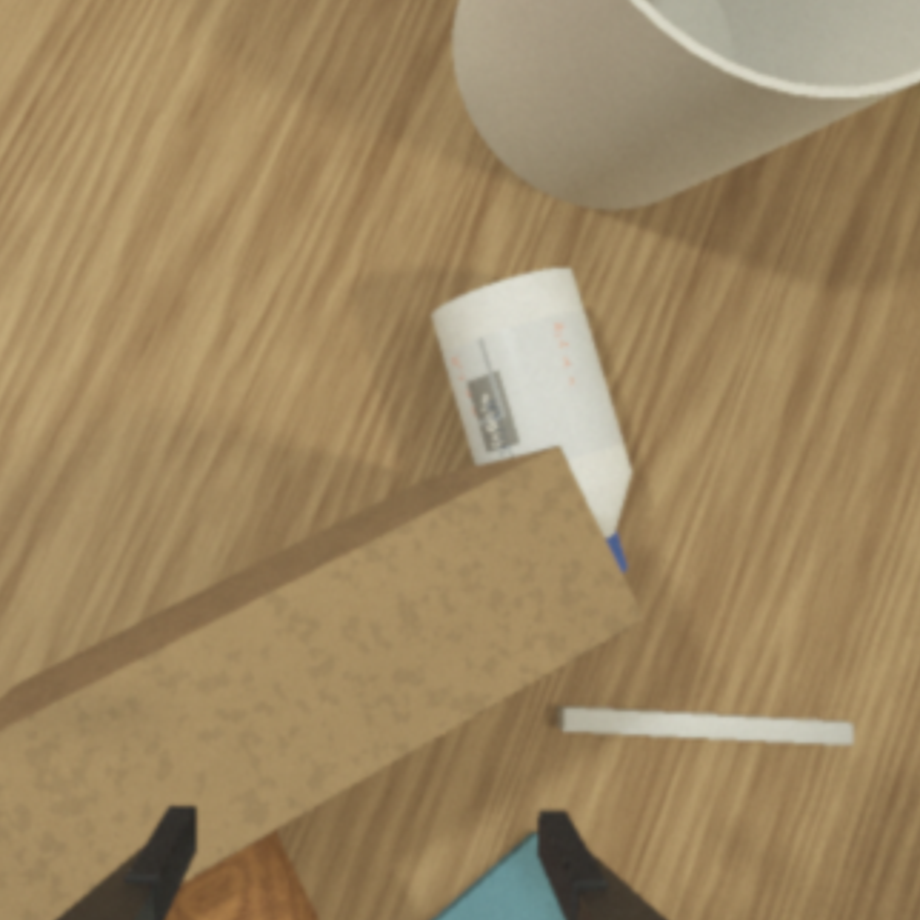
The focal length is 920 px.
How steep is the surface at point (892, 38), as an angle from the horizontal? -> about 84 deg
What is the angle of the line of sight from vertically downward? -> about 18 deg
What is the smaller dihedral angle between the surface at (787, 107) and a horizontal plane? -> about 85 deg
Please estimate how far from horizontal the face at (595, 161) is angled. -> about 83 deg
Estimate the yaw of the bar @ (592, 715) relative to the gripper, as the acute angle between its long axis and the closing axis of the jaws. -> about 4 deg
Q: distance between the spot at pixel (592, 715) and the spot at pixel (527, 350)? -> about 0.140 m
